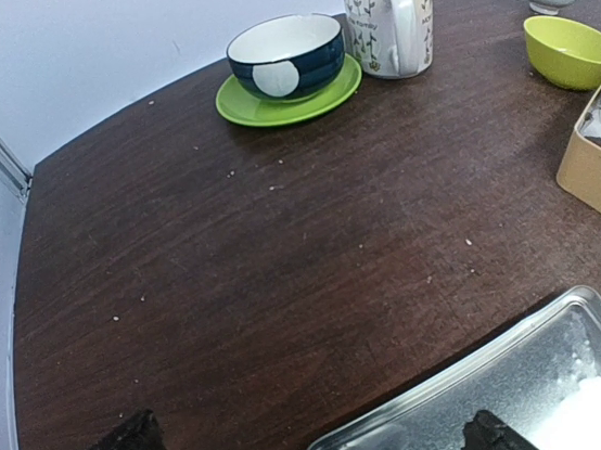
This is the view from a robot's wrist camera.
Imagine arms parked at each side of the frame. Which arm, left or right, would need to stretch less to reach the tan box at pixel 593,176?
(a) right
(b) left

a

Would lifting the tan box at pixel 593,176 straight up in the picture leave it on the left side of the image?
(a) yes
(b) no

b

